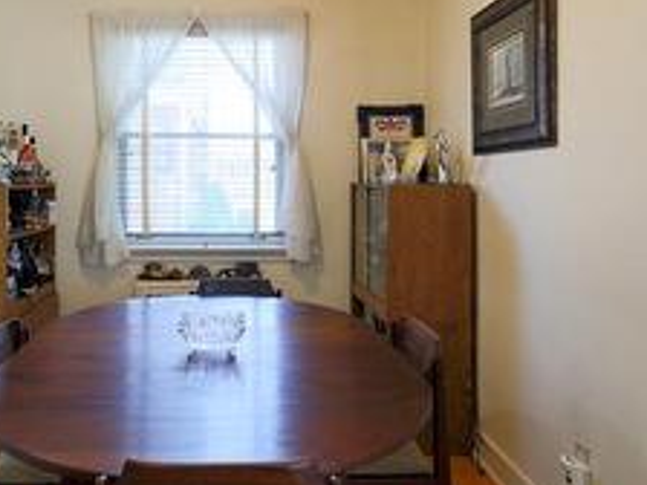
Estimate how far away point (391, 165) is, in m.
3.48
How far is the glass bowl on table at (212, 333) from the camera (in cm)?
202.7
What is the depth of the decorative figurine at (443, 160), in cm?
339.9
